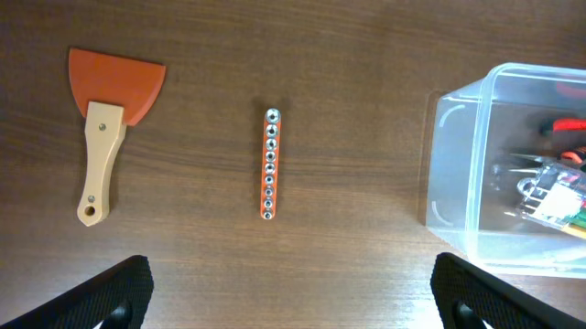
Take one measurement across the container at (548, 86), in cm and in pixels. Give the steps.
True span ~ 19.0 cm
Edge pixels: (505, 64), (505, 272)
Apparent span = 272 - 64 = 208 px
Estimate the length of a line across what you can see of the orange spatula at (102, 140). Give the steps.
True span ~ 17.9 cm
Edge pixels: (86, 225), (118, 58)
Apparent span = sqrt((118 - 86)**2 + (225 - 58)**2) = 170 px
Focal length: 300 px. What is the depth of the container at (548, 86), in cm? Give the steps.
Depth = focal length * true span / apparent span = 300 * 19.0 / 208 = 27.4 cm
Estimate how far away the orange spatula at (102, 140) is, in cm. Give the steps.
Depth = focal length * true span / apparent span = 300 * 17.9 / 170 = 31.6 cm
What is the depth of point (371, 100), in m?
0.346
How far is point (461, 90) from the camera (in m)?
0.321
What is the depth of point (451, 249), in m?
0.363
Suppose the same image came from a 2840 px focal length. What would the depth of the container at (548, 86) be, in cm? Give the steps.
Depth = focal length * true span / apparent span = 2840 * 19.0 / 208 = 259.4 cm
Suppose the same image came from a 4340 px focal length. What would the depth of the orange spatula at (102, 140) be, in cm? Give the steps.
Depth = focal length * true span / apparent span = 4340 * 17.9 / 170 = 457.0 cm
